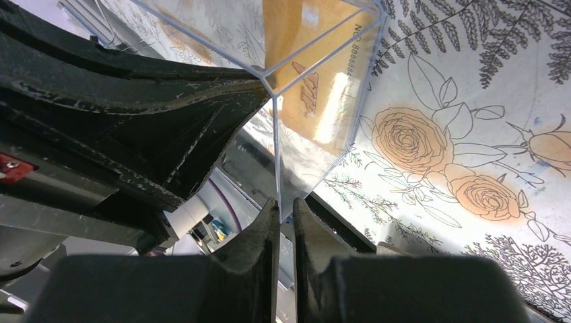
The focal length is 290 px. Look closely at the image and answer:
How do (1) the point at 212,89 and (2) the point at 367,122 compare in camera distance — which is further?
(2) the point at 367,122

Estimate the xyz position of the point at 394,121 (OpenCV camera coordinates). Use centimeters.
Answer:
(5.1, -2.1, 13.9)

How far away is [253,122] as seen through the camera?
247 mm

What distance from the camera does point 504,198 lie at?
123mm

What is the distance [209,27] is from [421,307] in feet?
0.701

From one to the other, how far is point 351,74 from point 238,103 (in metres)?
0.058

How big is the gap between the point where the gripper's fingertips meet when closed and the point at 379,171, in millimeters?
60

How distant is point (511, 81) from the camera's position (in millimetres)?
94

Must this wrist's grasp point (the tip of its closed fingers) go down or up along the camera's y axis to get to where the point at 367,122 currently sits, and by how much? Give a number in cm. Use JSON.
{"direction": "up", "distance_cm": 4.1}

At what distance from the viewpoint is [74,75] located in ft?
0.287

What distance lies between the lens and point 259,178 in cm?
31.9

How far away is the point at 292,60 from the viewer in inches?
5.76

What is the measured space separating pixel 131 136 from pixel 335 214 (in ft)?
0.579

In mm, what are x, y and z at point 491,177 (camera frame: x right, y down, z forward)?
(85, 5, 121)

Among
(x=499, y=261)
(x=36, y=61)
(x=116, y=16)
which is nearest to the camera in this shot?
(x=36, y=61)

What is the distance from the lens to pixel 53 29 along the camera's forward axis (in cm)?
10.1

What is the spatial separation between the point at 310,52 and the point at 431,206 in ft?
0.341

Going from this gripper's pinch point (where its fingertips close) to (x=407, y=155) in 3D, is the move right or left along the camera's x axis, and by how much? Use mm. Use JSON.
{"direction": "right", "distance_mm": 61}

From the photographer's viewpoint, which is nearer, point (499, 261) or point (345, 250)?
point (345, 250)

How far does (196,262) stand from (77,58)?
100 mm

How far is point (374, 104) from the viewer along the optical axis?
14.1 cm

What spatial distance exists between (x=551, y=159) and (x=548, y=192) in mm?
15

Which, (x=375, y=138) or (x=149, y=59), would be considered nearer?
(x=149, y=59)

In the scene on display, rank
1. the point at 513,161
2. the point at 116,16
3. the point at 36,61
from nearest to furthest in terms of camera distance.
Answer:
1. the point at 36,61
2. the point at 513,161
3. the point at 116,16

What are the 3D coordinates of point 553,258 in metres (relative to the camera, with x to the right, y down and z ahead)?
(0.114, 0.040, 0.124)

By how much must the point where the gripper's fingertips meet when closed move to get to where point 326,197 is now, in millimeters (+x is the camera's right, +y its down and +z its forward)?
(32, 8, 90)

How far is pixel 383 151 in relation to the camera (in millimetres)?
158
